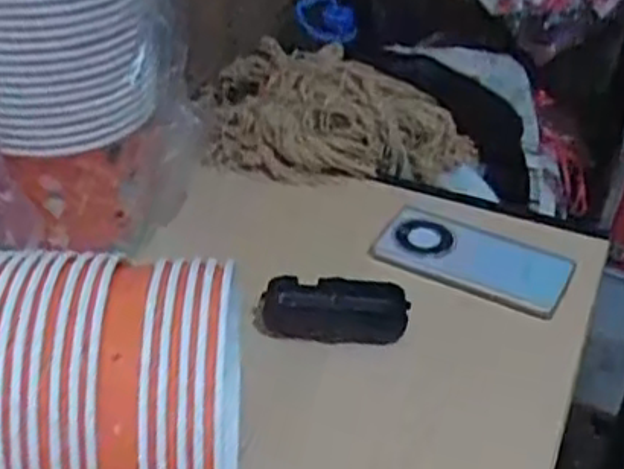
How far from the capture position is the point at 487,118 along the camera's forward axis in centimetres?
120.3

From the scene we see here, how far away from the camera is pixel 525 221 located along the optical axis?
795 millimetres

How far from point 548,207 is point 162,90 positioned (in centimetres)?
69.3

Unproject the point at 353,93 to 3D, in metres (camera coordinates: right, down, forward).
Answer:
(0.041, -0.139, 0.859)

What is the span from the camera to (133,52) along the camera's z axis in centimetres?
61.0

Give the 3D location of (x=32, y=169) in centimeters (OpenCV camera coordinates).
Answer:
(-19.6, -4.5, 61.7)

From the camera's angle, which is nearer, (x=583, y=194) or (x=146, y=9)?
(x=146, y=9)

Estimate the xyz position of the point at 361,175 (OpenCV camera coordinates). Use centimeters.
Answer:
(4.8, -5.6, 83.5)

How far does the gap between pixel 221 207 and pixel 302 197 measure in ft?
0.276

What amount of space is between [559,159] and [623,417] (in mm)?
367

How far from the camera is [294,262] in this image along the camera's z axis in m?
0.907

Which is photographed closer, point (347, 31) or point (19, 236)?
point (19, 236)

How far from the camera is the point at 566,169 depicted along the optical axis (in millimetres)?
1230

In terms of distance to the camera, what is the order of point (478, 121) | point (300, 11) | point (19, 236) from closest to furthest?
point (19, 236) → point (478, 121) → point (300, 11)

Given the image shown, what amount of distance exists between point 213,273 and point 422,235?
0.966 feet

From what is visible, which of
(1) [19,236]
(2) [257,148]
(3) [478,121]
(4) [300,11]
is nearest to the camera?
(1) [19,236]

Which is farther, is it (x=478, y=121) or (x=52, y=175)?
(x=478, y=121)

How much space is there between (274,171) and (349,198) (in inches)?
3.03

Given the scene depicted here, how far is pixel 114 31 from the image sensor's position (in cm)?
58.8

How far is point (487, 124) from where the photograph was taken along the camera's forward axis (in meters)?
1.193

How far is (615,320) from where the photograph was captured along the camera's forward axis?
1357mm

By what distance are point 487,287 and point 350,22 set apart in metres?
0.942

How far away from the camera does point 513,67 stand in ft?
4.375
